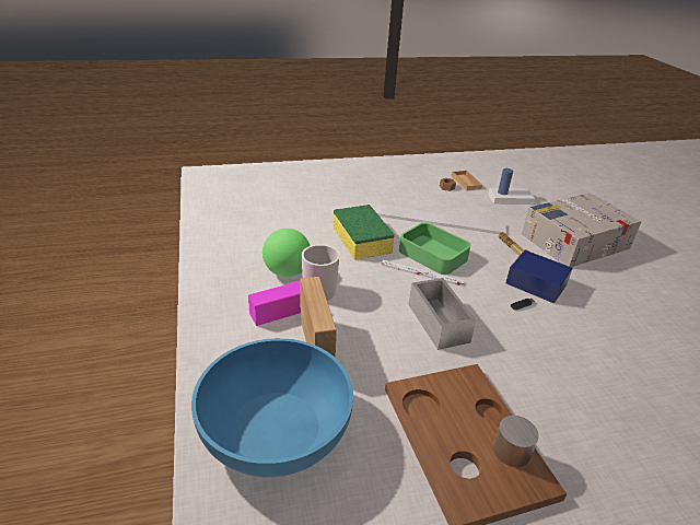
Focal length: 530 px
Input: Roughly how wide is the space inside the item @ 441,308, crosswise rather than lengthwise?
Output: 36 mm
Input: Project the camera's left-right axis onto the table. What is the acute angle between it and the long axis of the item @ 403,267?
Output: 21 deg
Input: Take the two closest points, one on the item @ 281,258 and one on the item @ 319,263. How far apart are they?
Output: 6 mm
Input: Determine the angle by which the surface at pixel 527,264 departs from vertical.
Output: 90 deg
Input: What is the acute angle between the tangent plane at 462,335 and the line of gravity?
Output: 0 deg
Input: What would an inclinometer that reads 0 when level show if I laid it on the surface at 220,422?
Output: 39 deg
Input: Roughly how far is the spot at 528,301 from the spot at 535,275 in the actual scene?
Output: 37 mm
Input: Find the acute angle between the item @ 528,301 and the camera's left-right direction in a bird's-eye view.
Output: 28 deg
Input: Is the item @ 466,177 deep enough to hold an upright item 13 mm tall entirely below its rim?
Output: No
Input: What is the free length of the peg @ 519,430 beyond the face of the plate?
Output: 30 mm
